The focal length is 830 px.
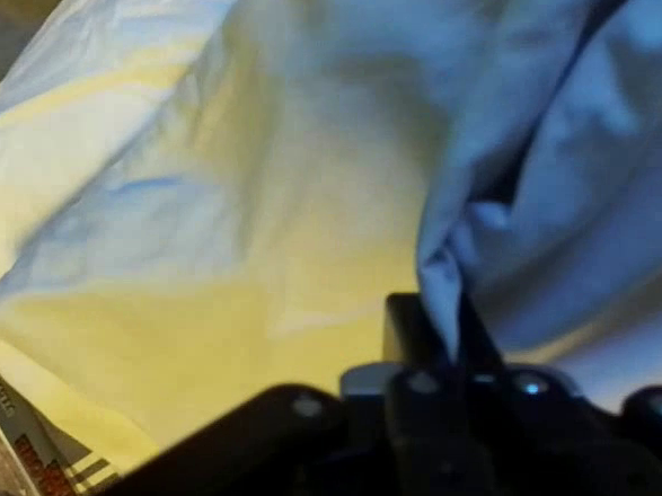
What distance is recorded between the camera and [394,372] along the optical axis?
13.5 cm

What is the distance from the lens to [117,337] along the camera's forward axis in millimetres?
278

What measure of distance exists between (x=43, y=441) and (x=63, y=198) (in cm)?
19.3

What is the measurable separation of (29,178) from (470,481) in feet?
0.83

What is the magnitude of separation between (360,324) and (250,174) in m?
0.06

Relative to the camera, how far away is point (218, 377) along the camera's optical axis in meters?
0.28

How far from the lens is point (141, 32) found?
0.28 meters

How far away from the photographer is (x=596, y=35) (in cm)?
17.7

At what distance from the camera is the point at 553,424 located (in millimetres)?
117

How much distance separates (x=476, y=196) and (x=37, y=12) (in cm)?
24.0

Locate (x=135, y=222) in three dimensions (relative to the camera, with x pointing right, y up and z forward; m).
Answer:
(-0.064, 0.008, 0.266)

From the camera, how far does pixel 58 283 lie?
27.8 cm

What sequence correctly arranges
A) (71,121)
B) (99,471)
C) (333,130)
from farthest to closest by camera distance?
(99,471), (71,121), (333,130)

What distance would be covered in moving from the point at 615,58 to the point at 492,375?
3.11 inches

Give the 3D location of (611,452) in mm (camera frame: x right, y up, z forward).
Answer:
(35, -25, 105)

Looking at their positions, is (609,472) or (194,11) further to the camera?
(194,11)

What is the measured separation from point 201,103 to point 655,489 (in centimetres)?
18.8

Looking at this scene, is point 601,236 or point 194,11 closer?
point 601,236

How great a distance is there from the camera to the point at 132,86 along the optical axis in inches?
11.28

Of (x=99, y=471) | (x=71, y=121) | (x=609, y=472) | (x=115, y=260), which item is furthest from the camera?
(x=99, y=471)

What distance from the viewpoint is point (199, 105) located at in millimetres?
254

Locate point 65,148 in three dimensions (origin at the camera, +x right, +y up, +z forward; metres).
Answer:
(-0.098, 0.037, 0.300)
